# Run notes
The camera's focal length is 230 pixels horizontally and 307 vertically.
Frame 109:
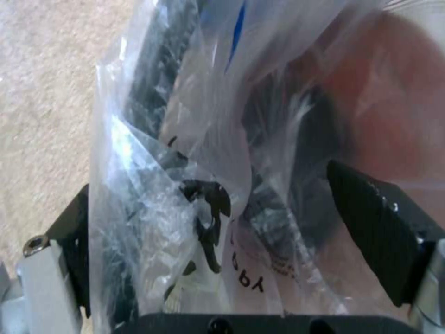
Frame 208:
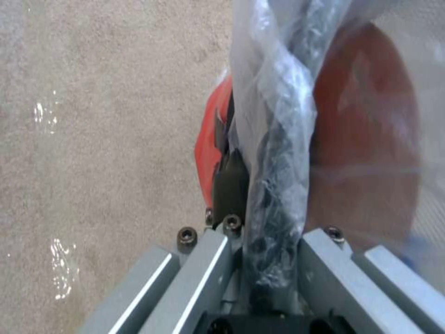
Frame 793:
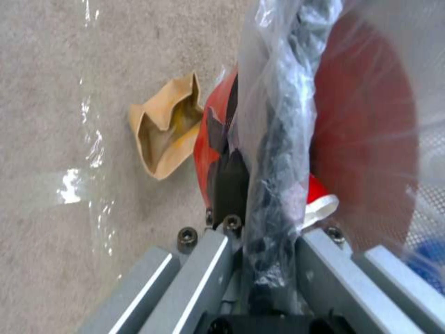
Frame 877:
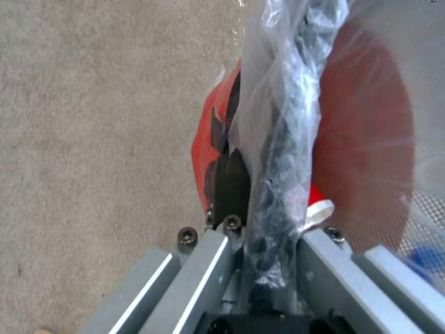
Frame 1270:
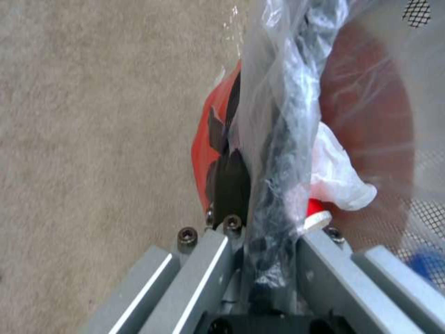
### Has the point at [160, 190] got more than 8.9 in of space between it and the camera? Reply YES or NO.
YES

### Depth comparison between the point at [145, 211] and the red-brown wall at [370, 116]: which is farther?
the point at [145, 211]

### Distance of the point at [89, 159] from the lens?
14.9 in

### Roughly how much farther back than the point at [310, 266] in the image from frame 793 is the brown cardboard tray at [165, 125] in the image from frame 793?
12.3 in

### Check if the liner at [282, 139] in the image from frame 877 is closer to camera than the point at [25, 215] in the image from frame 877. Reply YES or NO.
YES

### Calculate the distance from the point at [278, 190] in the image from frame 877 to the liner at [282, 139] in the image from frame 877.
0.6 in

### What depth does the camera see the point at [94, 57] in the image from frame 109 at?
11.1 in

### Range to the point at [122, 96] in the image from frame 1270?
15.9 in

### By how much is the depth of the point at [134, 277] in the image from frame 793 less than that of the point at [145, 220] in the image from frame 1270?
12.5 in

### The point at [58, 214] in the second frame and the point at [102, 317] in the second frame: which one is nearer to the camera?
the point at [102, 317] in the second frame

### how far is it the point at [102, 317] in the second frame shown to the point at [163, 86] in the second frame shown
16.5 in

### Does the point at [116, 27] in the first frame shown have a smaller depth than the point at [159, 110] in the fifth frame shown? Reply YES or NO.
YES

